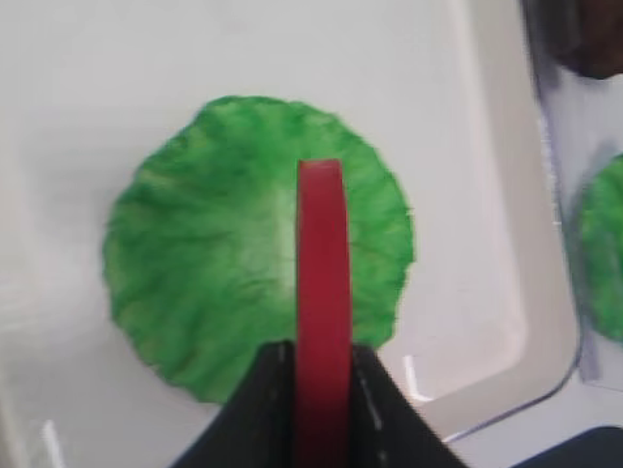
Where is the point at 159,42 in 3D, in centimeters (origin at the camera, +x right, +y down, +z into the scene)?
(-6.0, -7.6, 25.2)

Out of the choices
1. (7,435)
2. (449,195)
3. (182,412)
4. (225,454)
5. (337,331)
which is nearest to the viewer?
(225,454)

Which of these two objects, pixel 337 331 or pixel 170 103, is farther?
pixel 170 103

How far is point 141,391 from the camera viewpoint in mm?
247

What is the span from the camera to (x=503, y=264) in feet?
1.026

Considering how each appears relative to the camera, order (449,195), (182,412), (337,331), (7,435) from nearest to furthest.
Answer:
(337,331) < (7,435) < (182,412) < (449,195)

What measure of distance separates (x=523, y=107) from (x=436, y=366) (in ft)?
0.411

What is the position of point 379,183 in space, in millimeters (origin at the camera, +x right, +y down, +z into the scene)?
(28, -21, 261)

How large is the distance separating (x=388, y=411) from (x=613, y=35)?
23.7 cm

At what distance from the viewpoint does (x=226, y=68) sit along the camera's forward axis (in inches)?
10.32

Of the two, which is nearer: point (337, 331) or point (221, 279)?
point (337, 331)

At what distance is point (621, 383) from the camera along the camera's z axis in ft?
1.095

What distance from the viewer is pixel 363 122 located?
11.18 inches

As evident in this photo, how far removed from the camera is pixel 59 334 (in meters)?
0.237

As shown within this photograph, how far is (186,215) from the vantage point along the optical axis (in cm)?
23.3

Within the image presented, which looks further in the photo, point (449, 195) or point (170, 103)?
point (449, 195)

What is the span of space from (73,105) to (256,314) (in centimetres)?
10.4

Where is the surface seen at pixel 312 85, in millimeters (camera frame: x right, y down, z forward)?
(1, -64, 275)

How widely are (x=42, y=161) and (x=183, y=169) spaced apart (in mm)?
53

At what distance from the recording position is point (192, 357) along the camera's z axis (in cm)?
23.2

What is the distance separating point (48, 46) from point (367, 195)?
134 mm

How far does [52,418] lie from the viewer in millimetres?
235
